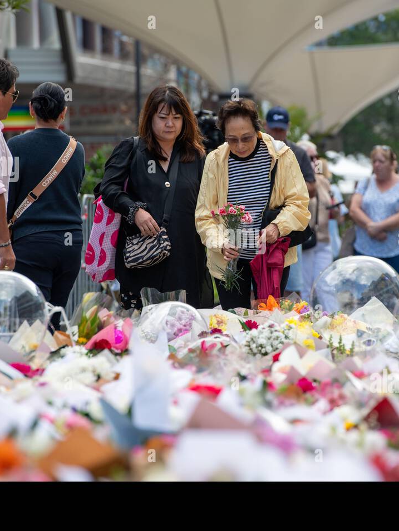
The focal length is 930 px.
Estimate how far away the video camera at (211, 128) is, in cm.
784.0
